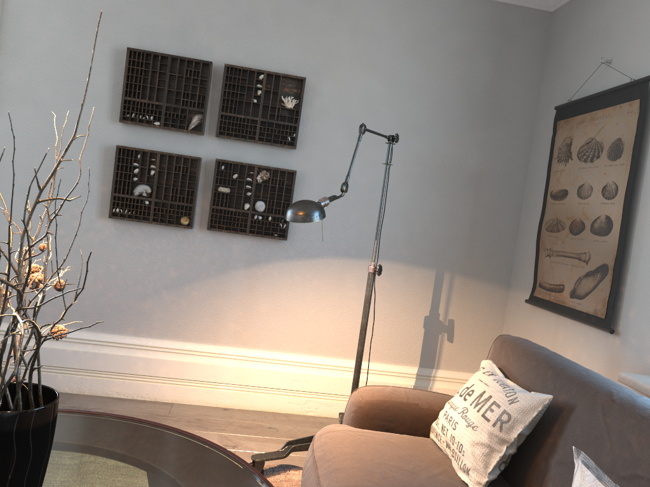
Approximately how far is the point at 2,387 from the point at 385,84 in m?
2.76

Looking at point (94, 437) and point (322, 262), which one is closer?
point (94, 437)

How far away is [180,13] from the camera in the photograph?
10.5 feet

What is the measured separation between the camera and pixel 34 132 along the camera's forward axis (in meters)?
3.16

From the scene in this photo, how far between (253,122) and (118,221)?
0.97 metres

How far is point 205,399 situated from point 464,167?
2.09 m

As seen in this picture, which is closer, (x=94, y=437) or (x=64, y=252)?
(x=94, y=437)

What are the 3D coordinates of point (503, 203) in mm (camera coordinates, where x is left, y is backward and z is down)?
(-1111, -3512, -229)

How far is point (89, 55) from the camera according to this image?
3.17 metres

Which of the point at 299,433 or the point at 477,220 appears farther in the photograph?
the point at 477,220

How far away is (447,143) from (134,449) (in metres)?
2.55

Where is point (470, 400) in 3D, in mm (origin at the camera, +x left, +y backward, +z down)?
(-502, -1947, 556)

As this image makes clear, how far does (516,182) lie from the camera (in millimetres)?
3514

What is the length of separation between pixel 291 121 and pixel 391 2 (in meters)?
0.93

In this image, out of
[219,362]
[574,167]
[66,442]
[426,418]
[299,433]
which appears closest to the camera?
[66,442]

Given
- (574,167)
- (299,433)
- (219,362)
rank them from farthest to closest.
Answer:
(219,362) → (299,433) → (574,167)

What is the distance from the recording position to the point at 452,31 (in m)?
3.41

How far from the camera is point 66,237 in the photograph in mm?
3210

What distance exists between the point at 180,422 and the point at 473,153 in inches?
91.0

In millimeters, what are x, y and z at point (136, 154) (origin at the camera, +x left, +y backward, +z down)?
(1071, -3205, -487)

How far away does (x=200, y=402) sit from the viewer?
3.32m

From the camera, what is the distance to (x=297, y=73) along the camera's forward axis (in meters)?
3.31

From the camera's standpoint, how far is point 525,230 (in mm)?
3441
